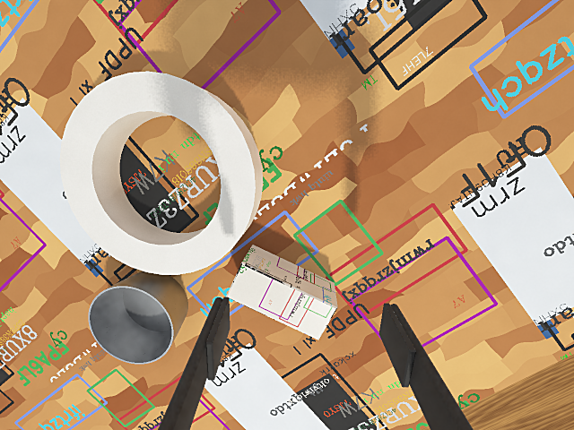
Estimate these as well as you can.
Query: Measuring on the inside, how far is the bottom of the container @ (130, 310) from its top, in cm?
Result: ~2.8 cm.
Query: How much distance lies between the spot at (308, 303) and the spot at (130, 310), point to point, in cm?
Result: ~13.8 cm.
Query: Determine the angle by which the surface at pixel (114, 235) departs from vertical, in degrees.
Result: ~90°.
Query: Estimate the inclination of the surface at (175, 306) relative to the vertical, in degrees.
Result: ~6°.
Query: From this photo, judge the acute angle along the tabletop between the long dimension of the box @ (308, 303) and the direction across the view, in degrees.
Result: ~25°.
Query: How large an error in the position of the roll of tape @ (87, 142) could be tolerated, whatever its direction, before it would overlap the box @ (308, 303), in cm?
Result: ~0.9 cm.
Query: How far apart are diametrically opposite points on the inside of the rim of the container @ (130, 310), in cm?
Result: ~5.4 cm.
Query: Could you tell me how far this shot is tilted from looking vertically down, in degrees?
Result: ~15°.
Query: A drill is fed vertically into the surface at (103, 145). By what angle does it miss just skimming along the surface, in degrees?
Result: ~0°.
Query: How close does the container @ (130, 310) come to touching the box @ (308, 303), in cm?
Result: ~4.0 cm.
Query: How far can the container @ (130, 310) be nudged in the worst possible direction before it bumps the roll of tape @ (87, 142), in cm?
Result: ~0.9 cm.
